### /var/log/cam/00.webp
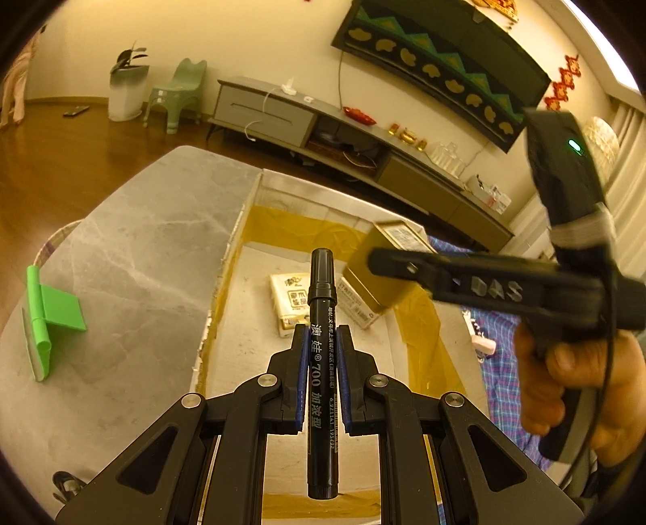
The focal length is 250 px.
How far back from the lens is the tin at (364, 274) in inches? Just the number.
7.0
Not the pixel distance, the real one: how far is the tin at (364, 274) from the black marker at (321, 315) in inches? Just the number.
2.6
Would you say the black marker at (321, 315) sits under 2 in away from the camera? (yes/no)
No
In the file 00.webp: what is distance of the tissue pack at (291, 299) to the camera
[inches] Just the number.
10.8
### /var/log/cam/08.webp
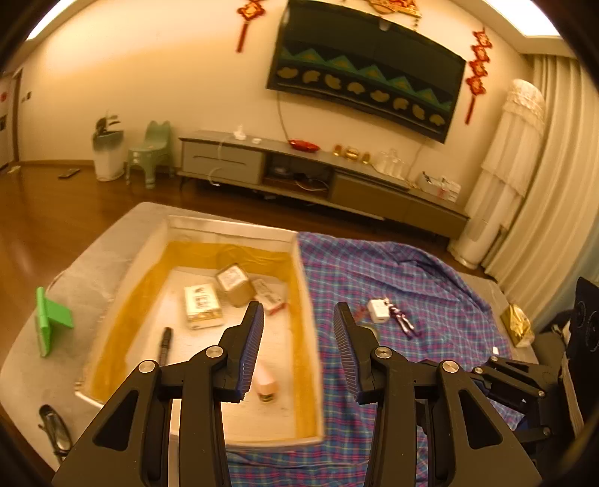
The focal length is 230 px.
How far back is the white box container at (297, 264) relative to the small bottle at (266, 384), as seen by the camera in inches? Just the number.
3.9
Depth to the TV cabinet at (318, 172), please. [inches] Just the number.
68.1
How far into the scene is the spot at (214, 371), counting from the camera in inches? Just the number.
2.8
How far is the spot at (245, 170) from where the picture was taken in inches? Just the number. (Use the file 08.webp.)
57.8
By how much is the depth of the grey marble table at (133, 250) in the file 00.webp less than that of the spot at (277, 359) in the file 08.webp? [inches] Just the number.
2.1
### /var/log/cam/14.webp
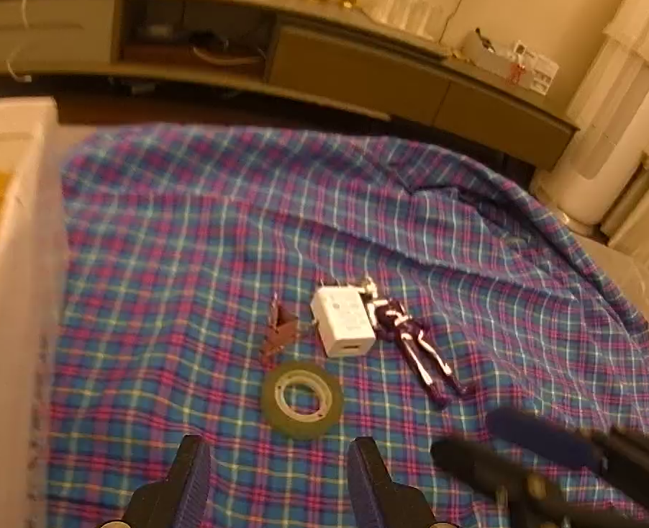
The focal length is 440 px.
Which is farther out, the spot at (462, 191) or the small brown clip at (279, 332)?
spot at (462, 191)
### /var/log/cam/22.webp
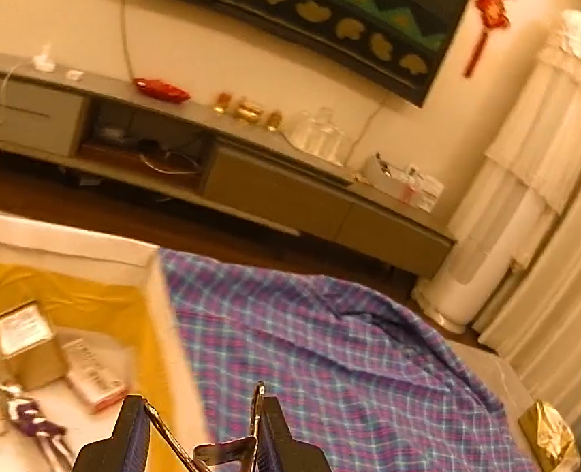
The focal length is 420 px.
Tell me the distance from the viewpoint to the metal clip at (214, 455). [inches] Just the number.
4.3
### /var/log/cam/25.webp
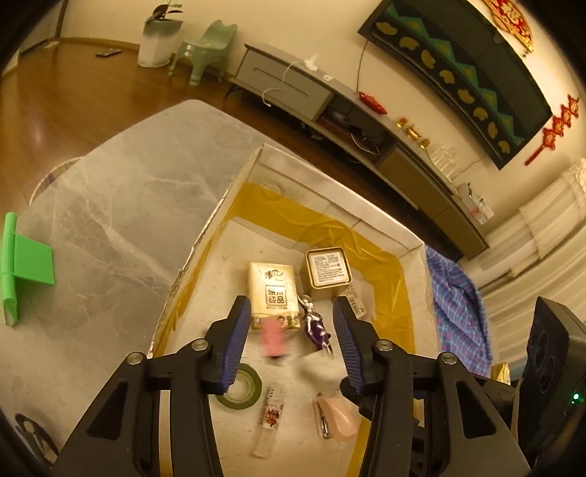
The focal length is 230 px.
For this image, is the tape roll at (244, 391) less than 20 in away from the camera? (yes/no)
Yes
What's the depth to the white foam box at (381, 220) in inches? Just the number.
9.1
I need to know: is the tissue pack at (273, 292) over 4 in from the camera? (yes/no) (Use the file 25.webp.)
Yes
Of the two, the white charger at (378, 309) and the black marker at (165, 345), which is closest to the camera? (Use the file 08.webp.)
black marker
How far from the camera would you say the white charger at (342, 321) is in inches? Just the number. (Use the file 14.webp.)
10.9
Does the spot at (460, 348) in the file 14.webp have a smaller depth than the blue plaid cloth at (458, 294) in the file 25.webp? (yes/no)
Yes
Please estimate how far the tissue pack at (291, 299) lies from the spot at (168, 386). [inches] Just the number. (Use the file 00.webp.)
6.4
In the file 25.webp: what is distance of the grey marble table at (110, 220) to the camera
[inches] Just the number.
8.0
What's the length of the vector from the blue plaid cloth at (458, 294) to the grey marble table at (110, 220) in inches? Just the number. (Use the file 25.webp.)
27.0
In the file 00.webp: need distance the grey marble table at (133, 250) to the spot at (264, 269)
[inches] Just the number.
7.1
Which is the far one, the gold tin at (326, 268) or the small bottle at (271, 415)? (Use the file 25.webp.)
gold tin
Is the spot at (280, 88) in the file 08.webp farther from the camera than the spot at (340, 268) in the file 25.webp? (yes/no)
Yes
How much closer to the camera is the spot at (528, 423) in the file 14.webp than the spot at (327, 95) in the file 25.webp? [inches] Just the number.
36.3
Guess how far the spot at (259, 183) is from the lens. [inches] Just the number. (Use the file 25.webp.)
8.9
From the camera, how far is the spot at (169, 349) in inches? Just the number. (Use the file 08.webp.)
10.7
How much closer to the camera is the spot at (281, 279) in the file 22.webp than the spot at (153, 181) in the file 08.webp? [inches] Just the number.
39.4
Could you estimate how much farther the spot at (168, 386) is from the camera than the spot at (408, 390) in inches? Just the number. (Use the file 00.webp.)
4.5
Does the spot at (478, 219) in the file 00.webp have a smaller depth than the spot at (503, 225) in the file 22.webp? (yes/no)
Yes
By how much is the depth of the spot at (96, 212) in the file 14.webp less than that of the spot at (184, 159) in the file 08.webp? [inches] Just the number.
44.7
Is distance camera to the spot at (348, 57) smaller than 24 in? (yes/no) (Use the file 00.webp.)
No
